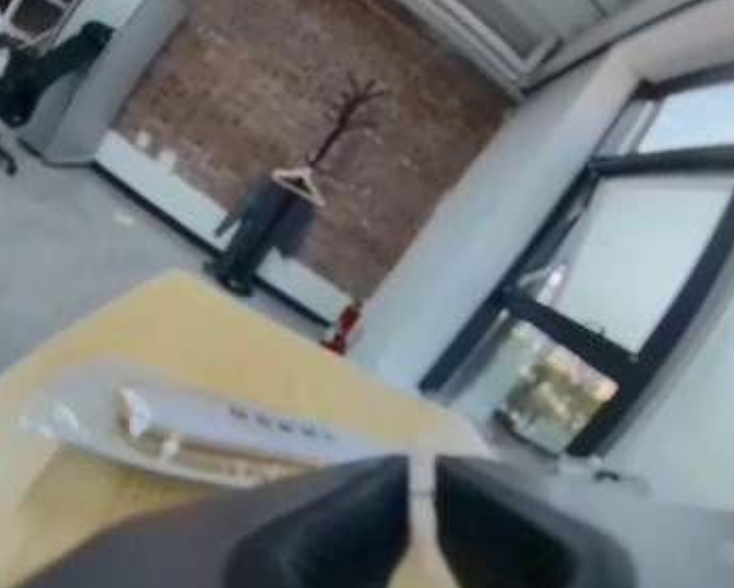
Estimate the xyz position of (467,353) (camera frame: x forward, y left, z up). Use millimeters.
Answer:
(1566, -514, -309)

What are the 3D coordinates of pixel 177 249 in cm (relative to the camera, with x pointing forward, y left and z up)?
(222.9, 140.1, 32.5)

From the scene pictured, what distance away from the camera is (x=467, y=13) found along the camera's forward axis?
69.38 inches

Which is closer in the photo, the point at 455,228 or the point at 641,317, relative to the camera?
the point at 641,317

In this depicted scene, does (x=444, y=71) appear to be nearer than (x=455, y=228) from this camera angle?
No

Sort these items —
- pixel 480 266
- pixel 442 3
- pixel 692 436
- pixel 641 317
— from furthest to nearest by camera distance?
pixel 442 3 → pixel 480 266 → pixel 641 317 → pixel 692 436

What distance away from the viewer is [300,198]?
2.268 metres

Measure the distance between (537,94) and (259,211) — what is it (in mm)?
2286

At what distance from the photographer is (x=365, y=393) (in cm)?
48.1

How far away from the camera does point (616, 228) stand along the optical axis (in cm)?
115.4

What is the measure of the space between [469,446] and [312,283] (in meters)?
2.234

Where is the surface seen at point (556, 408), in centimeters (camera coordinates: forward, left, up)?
(102.9, -70.7, -44.0)

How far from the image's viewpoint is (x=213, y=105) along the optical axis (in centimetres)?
224.5

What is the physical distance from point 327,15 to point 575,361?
9.655ft

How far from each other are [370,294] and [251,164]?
1.407 metres

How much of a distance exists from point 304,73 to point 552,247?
7.299 ft

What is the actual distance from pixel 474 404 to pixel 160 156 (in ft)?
9.541

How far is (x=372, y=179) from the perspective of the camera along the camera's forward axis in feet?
8.062

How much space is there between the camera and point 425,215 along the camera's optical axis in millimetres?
2544

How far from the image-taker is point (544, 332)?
112.4 cm

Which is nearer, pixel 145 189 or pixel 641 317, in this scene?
pixel 641 317

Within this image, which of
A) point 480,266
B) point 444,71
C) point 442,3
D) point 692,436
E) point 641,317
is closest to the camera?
point 692,436

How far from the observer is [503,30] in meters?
2.058
